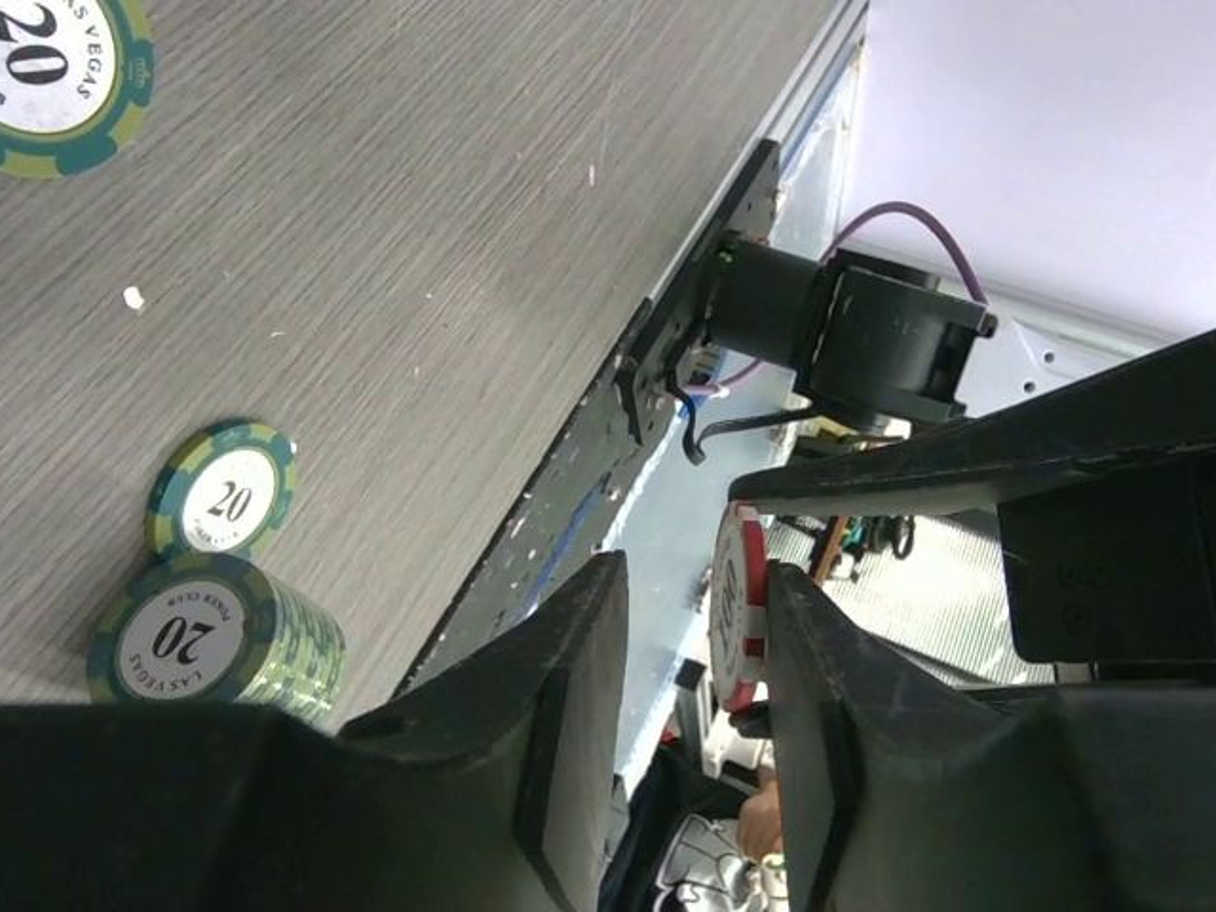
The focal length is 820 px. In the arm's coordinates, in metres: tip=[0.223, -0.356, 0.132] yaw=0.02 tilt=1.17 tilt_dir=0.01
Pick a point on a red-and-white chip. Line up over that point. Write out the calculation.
Red-and-white chip: at (741, 540)
Where the gripper would land: (194, 382)
Offset right in the image ≈ 0.005 m
Offset up in the image ≈ 0.004 m
Image right, in the arm's axes = (cos(yaw), sin(yaw)) = (cos(0.02), sin(0.02)) = (1.000, 0.020)
Image up, in the arm's axes = (-sin(yaw), cos(yaw)) = (-0.020, 1.000)
Move = offset right × image right + offset up × image up = 0.005 × (1.000, 0.020) + 0.004 × (-0.020, 1.000) = (0.005, 0.004) m
Goal = tip + move = (0.223, -0.356) + (0.005, 0.004) = (0.228, -0.352) m
Distance to move = √(0.005² + 0.004²) = 0.006 m
Lined up to begin with (within 0.02 m)? 0.006 < 0.02, so yes
